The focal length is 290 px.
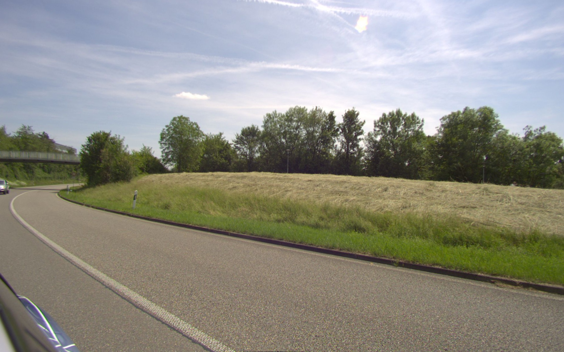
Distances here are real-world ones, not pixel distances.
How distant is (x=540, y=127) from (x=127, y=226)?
43193 mm

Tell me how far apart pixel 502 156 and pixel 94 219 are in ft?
122

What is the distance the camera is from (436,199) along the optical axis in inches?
425

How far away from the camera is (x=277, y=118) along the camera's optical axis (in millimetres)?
49886

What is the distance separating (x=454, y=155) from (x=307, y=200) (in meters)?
28.1

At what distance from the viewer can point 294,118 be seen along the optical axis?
46.2 meters

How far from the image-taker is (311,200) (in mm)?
12237

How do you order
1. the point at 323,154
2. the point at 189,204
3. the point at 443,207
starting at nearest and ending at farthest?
the point at 443,207
the point at 189,204
the point at 323,154

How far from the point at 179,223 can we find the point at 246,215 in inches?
100

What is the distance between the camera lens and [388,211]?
919 centimetres

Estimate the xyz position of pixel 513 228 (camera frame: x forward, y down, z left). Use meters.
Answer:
(7.42, 1.31, -5.97)

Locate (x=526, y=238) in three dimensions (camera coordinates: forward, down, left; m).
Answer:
(6.60, 1.39, -5.60)

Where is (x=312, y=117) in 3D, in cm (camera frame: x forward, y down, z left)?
(4454, -853, -528)

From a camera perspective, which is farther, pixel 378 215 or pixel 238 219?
pixel 238 219

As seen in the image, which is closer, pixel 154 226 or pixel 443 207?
pixel 443 207

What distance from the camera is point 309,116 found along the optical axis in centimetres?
4693

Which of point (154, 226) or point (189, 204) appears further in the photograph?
point (189, 204)

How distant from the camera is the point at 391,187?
13219mm

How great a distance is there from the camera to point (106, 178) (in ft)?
131

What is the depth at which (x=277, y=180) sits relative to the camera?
19044 millimetres

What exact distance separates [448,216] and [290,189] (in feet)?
26.5

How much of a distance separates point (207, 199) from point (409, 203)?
9.91 meters

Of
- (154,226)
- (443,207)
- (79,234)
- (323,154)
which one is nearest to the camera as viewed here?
(79,234)
